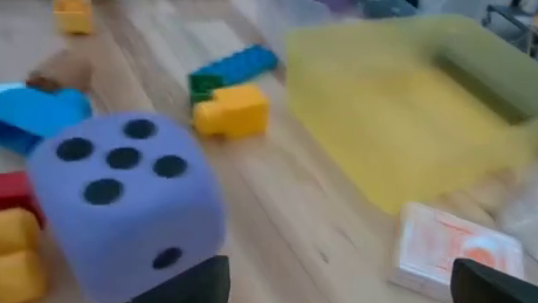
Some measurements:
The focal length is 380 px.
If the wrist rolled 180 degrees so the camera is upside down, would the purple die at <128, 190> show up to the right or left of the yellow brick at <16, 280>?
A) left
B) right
A)

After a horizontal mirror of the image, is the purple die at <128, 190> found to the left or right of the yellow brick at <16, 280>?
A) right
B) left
B)

